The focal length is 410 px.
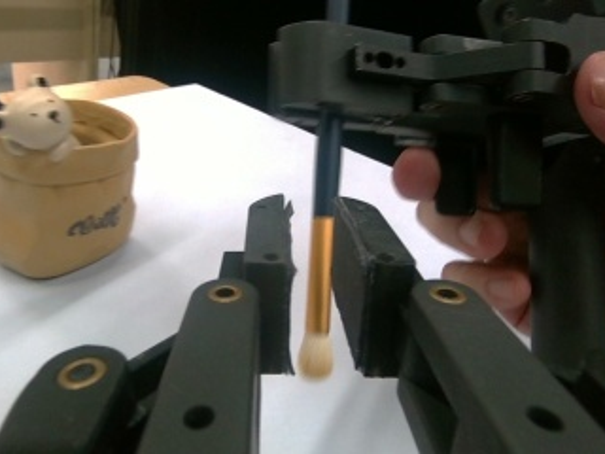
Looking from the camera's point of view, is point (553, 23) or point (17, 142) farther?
point (17, 142)

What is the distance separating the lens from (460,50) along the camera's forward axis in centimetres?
12.2

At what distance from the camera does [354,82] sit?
11.6 cm

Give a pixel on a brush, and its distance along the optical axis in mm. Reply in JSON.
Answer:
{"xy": [320, 275], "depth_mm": 100}

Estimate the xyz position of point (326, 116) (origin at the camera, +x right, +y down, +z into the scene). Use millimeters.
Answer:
(6, -29, 108)

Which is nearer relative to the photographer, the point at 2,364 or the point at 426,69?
the point at 426,69

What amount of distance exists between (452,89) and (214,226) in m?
0.21

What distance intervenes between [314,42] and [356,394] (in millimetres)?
173

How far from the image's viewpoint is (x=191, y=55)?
1.21 m

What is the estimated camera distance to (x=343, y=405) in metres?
0.21

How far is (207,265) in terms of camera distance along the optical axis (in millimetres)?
264

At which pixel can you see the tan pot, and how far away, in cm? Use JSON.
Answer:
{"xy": [57, 203], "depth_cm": 19.4}

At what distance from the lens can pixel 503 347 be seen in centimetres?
6.4

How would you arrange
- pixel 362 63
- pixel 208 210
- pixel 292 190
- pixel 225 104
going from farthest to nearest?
pixel 225 104
pixel 292 190
pixel 208 210
pixel 362 63

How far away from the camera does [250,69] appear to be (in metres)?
1.06

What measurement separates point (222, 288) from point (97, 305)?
0.559 feet

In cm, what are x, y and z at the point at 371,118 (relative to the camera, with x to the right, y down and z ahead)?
(2.1, -3.3, 12.7)

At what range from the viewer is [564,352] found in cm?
14.9

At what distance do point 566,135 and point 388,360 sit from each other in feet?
0.38
